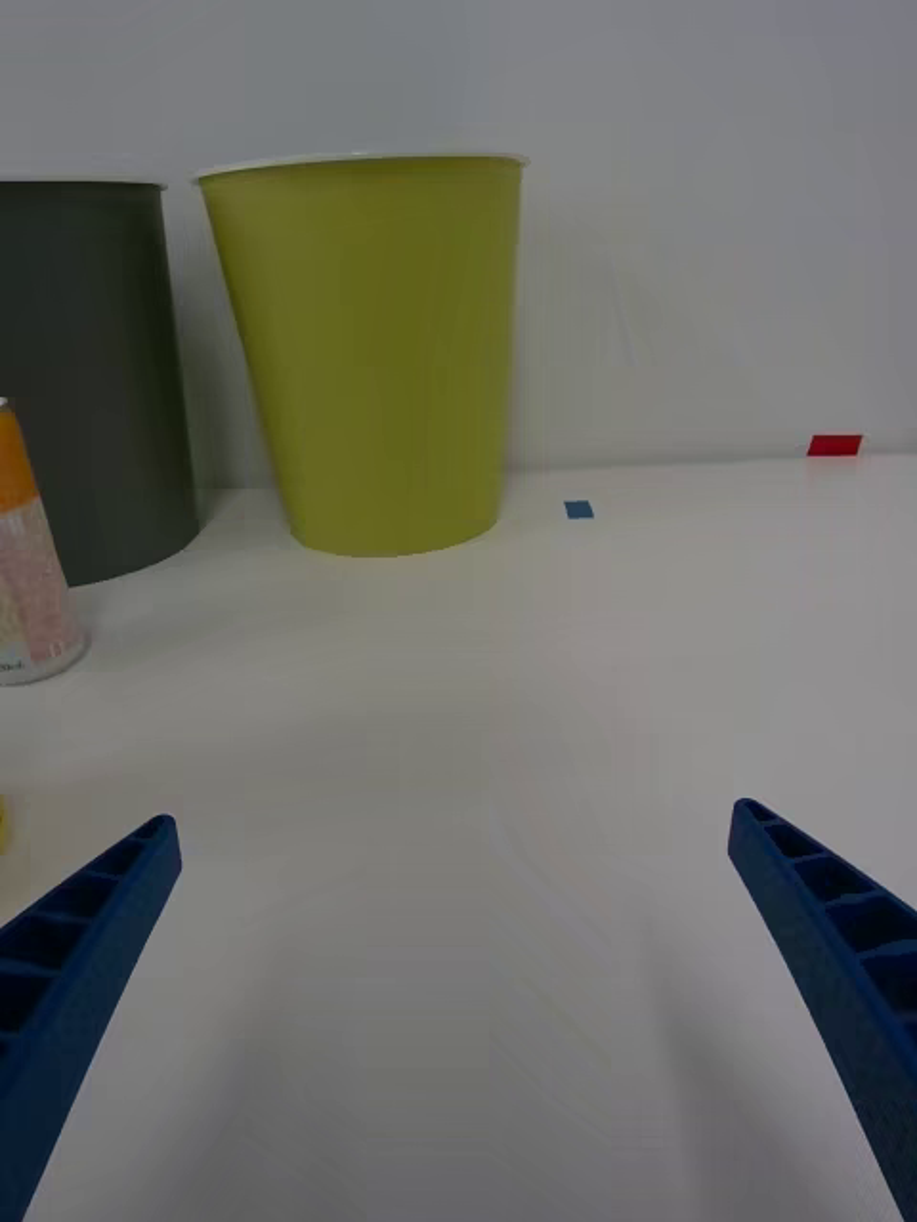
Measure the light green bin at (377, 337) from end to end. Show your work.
Actual size ≈ 22.9 cm
Endpoints: (360, 157), (367, 554)
Size in pixels = √((367 - 360)² + (554 - 157)²) = 397 px
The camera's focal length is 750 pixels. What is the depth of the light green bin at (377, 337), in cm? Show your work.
Depth = focal length × actual size / size in pixels = 750 × 22.9 / 397 = 43.3 cm
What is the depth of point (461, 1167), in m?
0.17
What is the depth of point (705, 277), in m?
0.60
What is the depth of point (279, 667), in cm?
38.1
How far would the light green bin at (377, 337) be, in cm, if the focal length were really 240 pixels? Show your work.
Depth = focal length × actual size / size in pixels = 240 × 22.9 / 397 = 13.8 cm
